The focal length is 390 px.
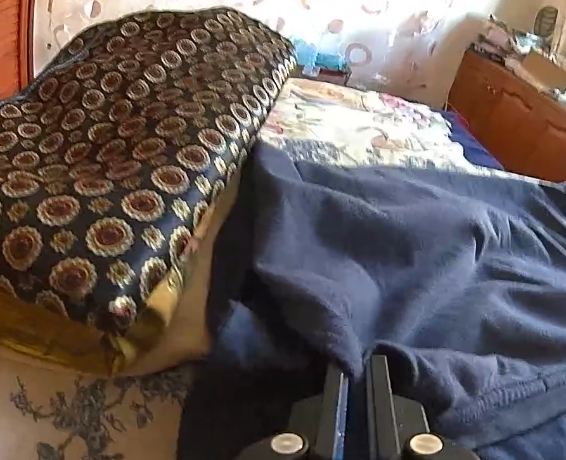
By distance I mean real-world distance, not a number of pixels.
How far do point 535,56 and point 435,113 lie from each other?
76.7cm

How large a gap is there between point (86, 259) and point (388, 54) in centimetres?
212.6

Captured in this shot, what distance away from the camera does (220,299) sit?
16.9 centimetres

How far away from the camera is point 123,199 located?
0.13 meters

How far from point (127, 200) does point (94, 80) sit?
0.439 ft

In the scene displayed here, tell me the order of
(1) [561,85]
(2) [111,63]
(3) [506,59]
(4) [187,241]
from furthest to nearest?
(3) [506,59] → (1) [561,85] → (2) [111,63] → (4) [187,241]

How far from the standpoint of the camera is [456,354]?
0.17 metres

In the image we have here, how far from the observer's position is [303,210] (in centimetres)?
20.2

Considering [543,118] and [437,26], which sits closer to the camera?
[543,118]

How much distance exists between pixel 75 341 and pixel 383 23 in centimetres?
209.0

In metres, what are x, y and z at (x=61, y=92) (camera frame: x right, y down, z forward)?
(-0.144, -0.088, 0.207)

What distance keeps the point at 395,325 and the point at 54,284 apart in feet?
0.48

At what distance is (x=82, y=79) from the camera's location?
0.22 metres

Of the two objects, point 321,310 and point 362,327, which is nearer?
point 321,310

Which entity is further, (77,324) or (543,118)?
(543,118)

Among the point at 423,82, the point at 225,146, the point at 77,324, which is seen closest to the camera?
the point at 77,324

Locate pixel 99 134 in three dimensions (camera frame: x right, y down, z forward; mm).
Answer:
(-98, -50, 184)

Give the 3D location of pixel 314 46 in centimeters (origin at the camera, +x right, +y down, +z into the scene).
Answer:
(12.6, -95.0, 185.8)

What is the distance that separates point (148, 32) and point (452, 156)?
1.04 metres

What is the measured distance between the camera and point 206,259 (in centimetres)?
18.5

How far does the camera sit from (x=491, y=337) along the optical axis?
0.615 feet

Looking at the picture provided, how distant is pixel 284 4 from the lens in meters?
1.71

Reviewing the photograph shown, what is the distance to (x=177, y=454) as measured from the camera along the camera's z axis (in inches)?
5.20
